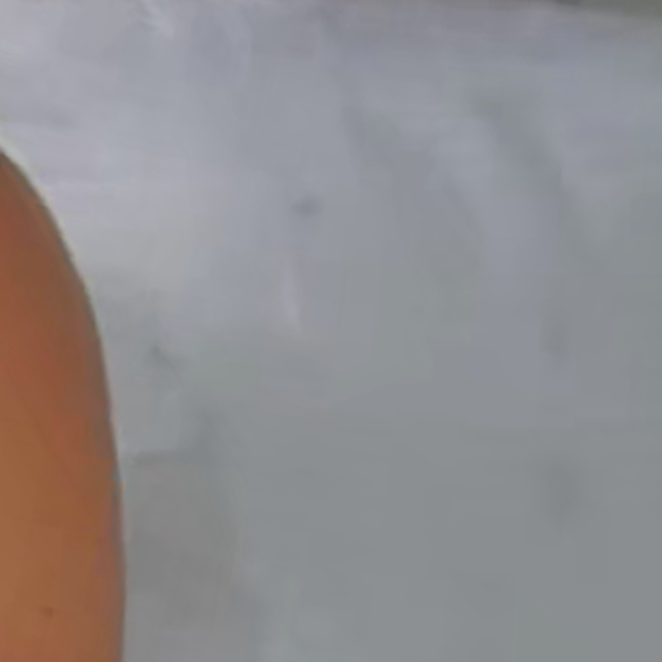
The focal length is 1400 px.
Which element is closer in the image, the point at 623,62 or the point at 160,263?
the point at 160,263

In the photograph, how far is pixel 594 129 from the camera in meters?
0.425

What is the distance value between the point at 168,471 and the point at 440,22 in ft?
0.572

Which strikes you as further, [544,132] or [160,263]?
[544,132]

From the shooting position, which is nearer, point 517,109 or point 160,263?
point 160,263

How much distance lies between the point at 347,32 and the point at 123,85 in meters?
0.071

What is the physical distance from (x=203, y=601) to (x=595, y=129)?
0.609 feet

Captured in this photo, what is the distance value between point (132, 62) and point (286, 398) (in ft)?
0.380

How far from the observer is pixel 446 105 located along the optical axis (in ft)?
1.384

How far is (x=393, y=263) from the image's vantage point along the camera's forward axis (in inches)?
15.62

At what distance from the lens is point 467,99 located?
426 millimetres

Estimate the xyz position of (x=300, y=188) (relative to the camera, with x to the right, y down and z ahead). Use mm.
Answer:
(-9, -41, 397)

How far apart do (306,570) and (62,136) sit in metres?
0.140

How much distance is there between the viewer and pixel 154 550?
35.5cm

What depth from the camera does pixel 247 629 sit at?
0.348m

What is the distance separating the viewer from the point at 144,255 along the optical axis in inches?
15.12

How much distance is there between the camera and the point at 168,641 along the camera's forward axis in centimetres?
34.4

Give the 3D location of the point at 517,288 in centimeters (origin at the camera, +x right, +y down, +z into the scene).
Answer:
(5.2, -1.2, 40.0)

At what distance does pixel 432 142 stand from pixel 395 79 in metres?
0.022

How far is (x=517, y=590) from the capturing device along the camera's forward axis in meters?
0.358

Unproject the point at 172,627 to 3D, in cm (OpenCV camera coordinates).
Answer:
(-3.9, 7.3, 34.6)
